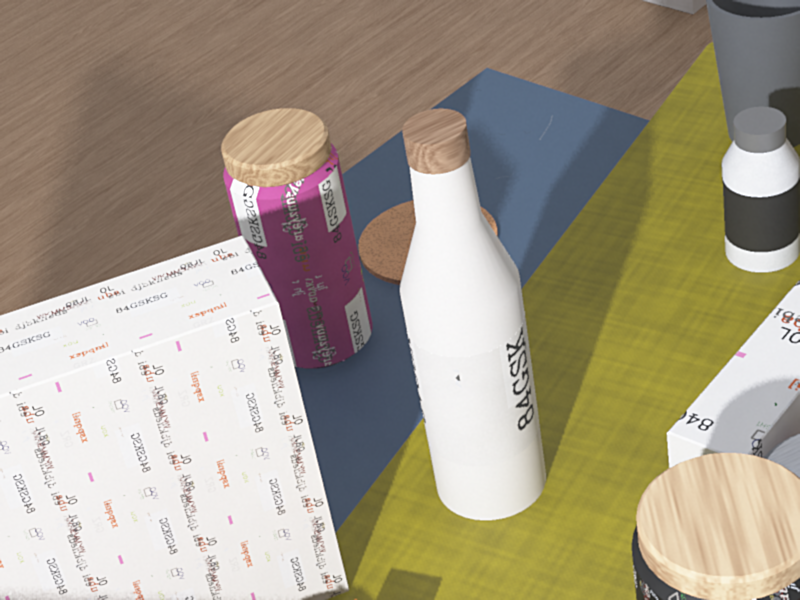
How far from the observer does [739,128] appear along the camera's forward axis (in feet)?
3.29

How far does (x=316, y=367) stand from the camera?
1.03m

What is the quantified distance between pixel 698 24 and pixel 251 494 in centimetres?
204.4

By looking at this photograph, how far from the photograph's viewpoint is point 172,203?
2.55 meters

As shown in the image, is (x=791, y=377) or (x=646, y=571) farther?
(x=791, y=377)

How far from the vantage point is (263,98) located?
275.2cm

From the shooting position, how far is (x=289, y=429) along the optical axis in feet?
2.69

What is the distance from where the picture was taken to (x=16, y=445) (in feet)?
2.52

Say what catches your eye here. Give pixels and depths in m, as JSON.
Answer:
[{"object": "bottle", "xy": [467, 333], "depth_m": 0.840}]

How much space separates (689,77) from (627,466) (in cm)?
39.6

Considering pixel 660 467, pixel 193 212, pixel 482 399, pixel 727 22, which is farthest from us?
pixel 193 212

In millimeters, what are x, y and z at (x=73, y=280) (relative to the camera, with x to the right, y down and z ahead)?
(-462, -28, 2437)

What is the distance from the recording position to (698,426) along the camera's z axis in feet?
2.92

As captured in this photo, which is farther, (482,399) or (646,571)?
(482,399)

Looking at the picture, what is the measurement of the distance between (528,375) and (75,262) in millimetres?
1678

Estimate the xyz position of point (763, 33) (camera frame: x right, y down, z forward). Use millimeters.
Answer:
(227, -167, 1078)

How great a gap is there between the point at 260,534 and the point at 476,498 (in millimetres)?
125

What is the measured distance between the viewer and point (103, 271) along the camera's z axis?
244.4cm
